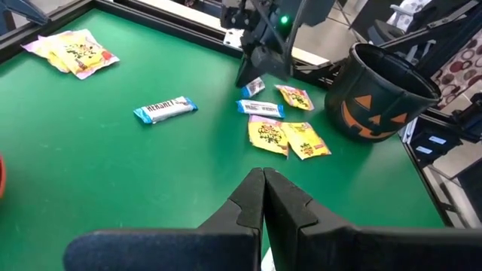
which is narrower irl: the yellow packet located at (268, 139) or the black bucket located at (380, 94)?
The yellow packet
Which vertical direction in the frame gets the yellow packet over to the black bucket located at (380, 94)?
Up
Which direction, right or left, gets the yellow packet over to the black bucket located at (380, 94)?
Right
